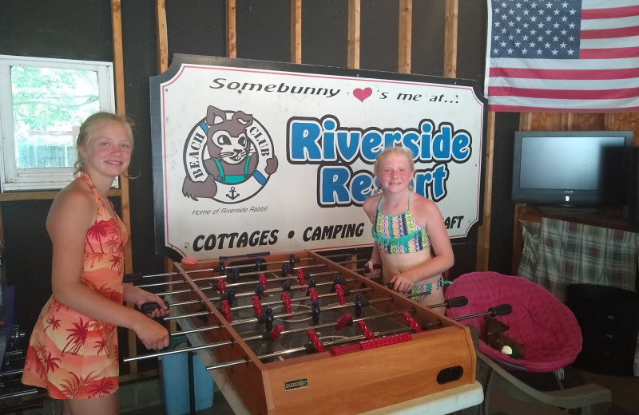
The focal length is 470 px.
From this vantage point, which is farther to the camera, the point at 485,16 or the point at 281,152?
the point at 485,16

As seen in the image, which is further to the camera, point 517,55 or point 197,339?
point 517,55

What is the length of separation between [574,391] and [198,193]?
2.22 meters

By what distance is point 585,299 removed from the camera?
3295 mm

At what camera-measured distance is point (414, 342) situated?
4.48 ft

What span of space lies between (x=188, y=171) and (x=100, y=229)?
4.21ft

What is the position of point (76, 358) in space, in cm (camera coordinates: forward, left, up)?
(157, 82, -51)

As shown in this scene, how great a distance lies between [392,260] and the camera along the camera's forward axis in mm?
2412

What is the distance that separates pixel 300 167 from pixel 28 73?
1660 mm

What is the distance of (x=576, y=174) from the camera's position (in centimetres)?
381

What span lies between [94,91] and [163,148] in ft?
1.61

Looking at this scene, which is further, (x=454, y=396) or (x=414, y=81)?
(x=414, y=81)

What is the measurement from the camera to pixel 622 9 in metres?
3.71

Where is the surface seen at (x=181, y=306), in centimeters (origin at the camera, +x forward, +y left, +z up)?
(206, 61, -44)

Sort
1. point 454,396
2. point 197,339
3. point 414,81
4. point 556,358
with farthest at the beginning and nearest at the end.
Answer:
point 414,81 > point 556,358 > point 197,339 > point 454,396

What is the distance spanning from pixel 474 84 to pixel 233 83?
6.49 feet

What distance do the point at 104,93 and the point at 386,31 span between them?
2060 millimetres

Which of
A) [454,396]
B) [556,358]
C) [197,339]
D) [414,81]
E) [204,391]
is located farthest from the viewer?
[414,81]

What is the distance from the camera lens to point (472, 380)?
1458 millimetres

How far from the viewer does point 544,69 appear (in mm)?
3842

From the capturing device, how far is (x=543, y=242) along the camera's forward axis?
3832mm

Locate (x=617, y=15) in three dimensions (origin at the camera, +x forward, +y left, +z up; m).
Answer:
(3.73, -2.38, 1.53)

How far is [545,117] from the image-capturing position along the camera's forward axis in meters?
4.19
